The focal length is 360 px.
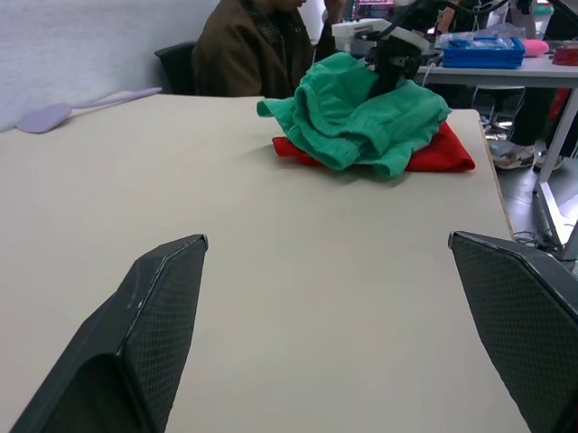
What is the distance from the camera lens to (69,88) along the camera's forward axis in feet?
2.24

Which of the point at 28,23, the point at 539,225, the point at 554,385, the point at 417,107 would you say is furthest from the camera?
the point at 539,225

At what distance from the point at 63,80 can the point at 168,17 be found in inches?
11.93

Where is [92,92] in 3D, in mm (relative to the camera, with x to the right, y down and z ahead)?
(-407, -256, 728)

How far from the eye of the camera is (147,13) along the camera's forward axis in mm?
797

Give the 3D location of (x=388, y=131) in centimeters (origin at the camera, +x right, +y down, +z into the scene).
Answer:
(11.4, -9.7, 40.8)

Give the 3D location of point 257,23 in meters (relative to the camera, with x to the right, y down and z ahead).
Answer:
(-0.082, -0.502, 0.922)

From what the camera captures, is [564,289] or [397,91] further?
[397,91]

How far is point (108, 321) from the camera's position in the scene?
6.1 centimetres

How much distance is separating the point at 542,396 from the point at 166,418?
7.2 centimetres

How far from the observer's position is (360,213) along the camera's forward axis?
35.0 cm

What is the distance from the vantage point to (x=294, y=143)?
0.43 metres

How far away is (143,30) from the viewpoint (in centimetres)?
79.5

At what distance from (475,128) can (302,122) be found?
31.3 centimetres

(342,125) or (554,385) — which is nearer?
(554,385)

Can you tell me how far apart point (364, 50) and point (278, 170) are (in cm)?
19.3

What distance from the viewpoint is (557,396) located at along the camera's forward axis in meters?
0.06

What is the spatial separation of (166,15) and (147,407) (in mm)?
956

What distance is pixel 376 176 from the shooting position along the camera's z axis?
421mm

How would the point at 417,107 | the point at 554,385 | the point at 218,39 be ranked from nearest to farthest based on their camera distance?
the point at 554,385, the point at 417,107, the point at 218,39

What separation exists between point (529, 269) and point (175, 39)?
0.96 meters

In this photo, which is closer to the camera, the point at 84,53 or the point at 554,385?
the point at 554,385

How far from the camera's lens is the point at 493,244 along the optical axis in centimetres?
8.2
